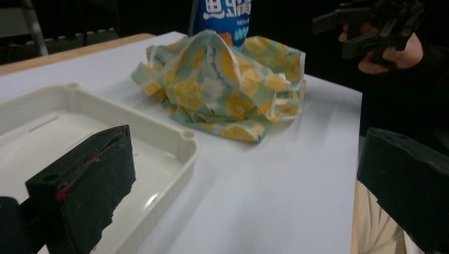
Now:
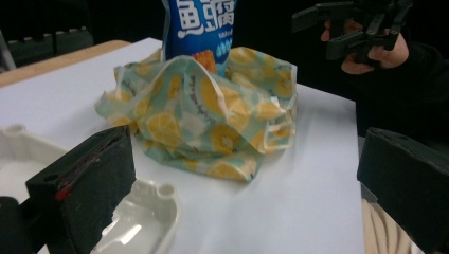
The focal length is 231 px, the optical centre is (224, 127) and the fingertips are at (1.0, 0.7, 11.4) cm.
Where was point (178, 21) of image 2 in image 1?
[204, 5]
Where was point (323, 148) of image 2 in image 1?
[326, 127]
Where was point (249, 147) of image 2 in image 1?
[258, 116]
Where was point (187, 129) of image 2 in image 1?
[207, 91]
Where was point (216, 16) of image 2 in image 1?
[235, 5]
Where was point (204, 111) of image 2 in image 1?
[222, 77]
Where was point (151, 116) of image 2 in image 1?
[178, 83]
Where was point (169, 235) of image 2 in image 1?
[188, 165]
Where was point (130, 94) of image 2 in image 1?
[160, 66]
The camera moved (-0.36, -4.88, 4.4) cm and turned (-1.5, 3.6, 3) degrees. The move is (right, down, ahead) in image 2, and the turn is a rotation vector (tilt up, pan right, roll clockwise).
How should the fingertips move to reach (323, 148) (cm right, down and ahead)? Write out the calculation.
In image 1: (326, 127)
Lens distortion: small
Corrected for the turn = (326, 127) rotated by (1.5, -3.6, -3) degrees = (309, 116)
Parallax in y = 116 − 148 = -32 px
Pixels from centre = 116 − 127 = -11 px
Depth = (focal length × move down − pixels from centre × move ahead) ÷ parallax = (231 × (-4.88) − (-11) × 4.4) ÷ (-32) = (-1127.28 − (-48.4)) ÷ (-32) = -1078.88 ÷ (-32) = 33.7 cm
Right of the camera ≈ 14.6 cm
Down from the camera ≈ 3.2 cm
From the fingertips = (right, down, depth) − fingertips = (14.6, 3.2, 33.7) − (1.0, 0.7, 11.4) = (13.6, 2.5, 22.3) cm
Is that point where the fingertips would close? no
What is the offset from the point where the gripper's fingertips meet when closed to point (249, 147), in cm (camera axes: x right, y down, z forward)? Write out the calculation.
In image 1: (258, 116)
Lens distortion: small
Corrected for the turn = (258, 116) rotated by (1.5, -3.6, -3) degrees = (243, 109)
Parallax in y = 109 − 147 = -38 px
Pixels from centre = 109 − 127 = -18 px
Depth = (focal length × move down − pixels from centre × move ahead) ÷ parallax = (231 × (-4.88) − (-18) × 4.4) ÷ (-38) = (-1127.28 − (-79.2)) ÷ (-38) = -1048.08 ÷ (-38) = 27.6 cm
Right of the camera = (x − centre x) × depth ÷ focal length = (249 − 224) × 27.6 ÷ 231 = 3.0 cm
Down from the camera = (y − centre y) × depth ÷ focal length = (147 − 127) × 27.6 ÷ 231 = 2.4 cm
From the fingertips = (right, down, depth) − fingertips = (3.0, 2.4, 27.6) − (1.0, 0.7, 11.4) = (2.0, 1.7, 16.2) cm
Is that point where the fingertips would close? no
